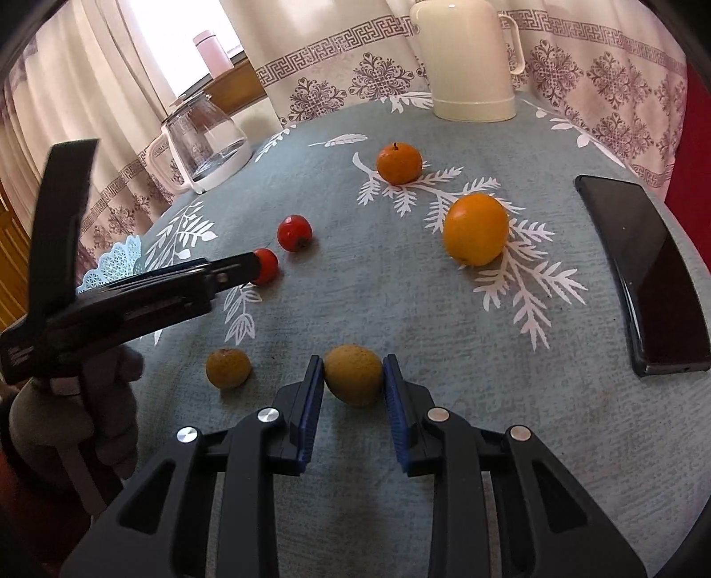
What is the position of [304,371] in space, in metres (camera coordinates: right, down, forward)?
(-0.027, 0.042, 0.142)

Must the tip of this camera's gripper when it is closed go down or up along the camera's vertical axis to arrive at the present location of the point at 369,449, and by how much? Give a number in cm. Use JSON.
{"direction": "down", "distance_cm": 3.1}

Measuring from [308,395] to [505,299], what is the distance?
10.6 centimetres

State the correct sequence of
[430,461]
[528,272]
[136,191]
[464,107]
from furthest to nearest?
1. [136,191]
2. [464,107]
3. [528,272]
4. [430,461]

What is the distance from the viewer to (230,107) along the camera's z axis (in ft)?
1.762

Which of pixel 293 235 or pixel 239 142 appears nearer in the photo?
pixel 293 235

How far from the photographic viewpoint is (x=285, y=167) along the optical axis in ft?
1.130

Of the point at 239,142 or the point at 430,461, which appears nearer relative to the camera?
the point at 430,461

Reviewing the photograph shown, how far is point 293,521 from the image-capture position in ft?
0.286

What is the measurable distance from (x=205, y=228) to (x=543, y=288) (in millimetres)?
371

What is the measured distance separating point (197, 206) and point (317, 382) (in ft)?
1.470

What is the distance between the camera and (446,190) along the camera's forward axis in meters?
0.199

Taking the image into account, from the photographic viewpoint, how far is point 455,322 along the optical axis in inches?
5.10

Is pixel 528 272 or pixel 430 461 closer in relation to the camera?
pixel 430 461

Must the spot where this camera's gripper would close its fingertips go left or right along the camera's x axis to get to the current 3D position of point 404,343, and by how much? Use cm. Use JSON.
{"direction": "right", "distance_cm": 2.4}

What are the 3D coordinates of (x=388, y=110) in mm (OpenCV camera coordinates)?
(58, -305, 381)

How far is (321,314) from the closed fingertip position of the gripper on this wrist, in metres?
0.046

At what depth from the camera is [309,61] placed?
0.429 meters

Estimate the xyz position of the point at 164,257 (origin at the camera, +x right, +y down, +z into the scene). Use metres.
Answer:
(-0.279, -0.053, 0.331)

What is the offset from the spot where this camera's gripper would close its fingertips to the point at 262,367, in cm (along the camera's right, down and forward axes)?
(-5.5, 0.8, 2.3)

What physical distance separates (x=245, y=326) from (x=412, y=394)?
132 millimetres

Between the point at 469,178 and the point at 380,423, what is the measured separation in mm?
195

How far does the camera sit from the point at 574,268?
11.9 cm

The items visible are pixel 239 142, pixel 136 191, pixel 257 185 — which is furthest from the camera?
pixel 136 191

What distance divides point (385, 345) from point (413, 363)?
0.70 inches

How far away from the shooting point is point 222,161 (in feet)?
1.455

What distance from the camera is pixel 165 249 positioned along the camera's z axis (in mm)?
346
